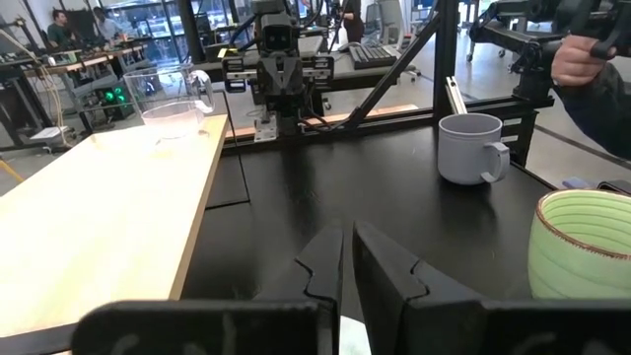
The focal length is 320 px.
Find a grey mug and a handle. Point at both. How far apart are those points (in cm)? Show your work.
Grey mug: pixel (474, 156), depth: about 45.0 cm
Handle: pixel (500, 149), depth: about 41.9 cm
Gap across the image: about 2.0 cm
Depth gap = 45.0 - 41.9 = 3.1 cm
Straight-line distance = sqrt(gap across the image^2 + depth gap^2) = sqrt(2.0^2 + 3.1^2) = 3.7 cm
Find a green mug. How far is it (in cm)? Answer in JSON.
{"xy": [579, 248], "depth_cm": 21.9}
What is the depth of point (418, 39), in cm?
66.8
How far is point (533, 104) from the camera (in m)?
0.76
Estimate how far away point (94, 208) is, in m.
0.26
